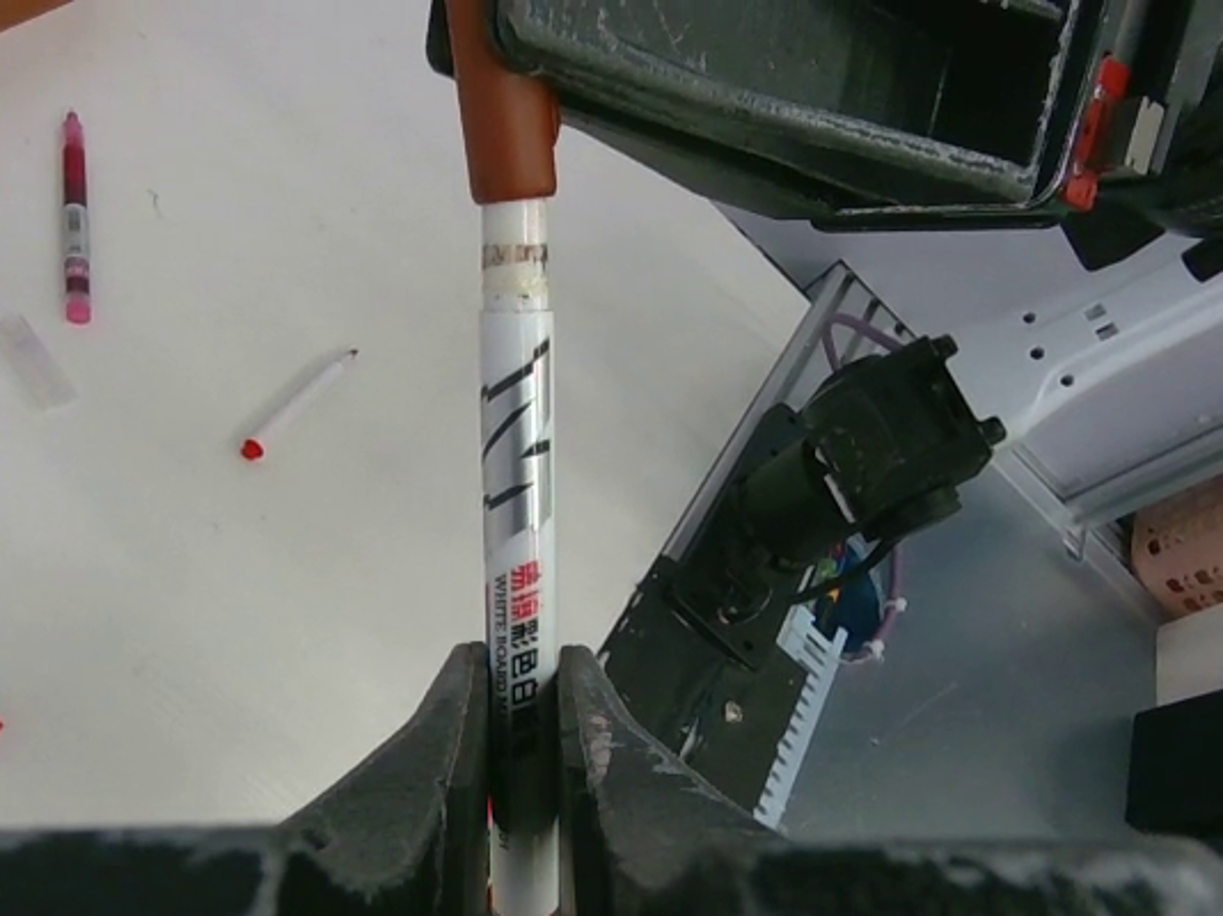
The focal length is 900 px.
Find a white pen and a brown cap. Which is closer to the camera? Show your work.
White pen: at (319, 378), depth ≈ 42.6 cm
Brown cap: at (511, 115), depth ≈ 10.2 cm
Depths: 10.2 < 42.6
Answer: brown cap
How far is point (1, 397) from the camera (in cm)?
35.1
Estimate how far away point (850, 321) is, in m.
0.702
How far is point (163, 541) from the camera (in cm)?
36.0
